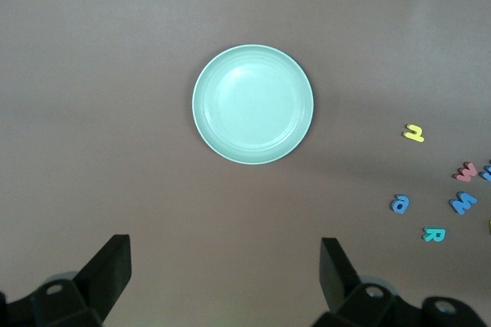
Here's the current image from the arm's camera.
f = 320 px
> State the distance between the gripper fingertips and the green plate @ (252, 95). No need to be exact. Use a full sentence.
The distance from the fingertips to the green plate @ (252, 95) is 402 mm.
